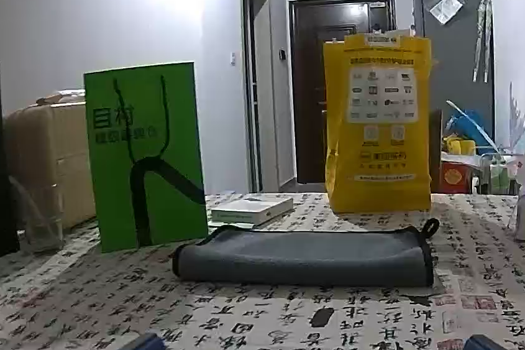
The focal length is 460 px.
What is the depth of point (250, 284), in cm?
51.8
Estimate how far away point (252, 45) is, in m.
4.177
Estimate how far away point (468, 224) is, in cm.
72.2
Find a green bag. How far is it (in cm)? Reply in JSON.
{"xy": [143, 138], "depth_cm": 64.5}
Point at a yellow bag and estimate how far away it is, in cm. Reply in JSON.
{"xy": [374, 74], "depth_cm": 72.9}
